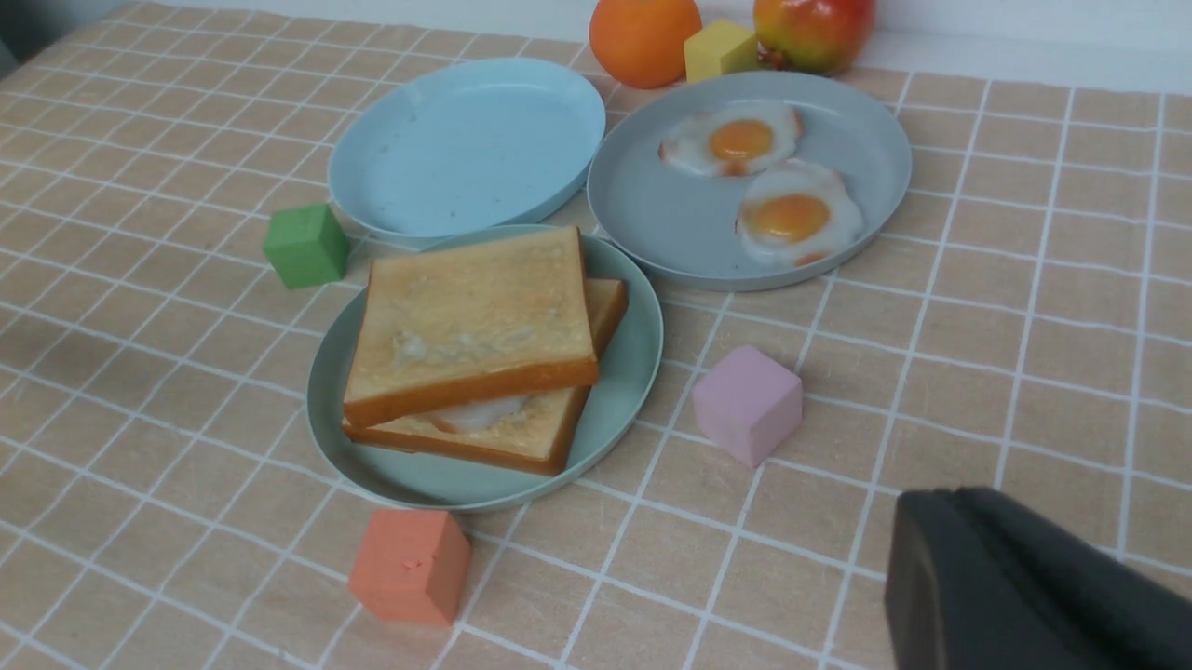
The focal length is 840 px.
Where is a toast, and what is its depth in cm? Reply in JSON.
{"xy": [473, 327], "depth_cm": 41.0}
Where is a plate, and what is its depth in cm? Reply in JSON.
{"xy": [664, 210], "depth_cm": 50.5}
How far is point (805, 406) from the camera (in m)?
0.400
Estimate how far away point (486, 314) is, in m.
0.415
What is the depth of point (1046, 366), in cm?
39.1
